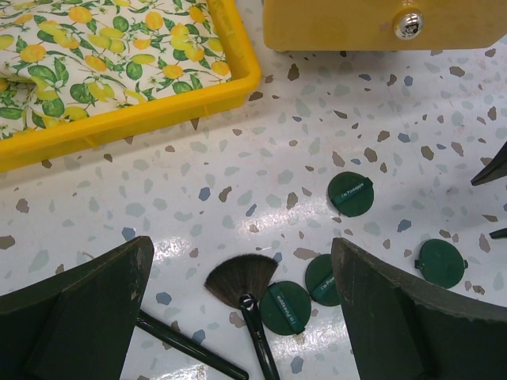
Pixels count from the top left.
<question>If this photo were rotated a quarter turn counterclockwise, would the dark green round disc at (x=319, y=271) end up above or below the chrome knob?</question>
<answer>below</answer>
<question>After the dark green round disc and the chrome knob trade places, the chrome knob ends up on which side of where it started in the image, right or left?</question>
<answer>left</answer>
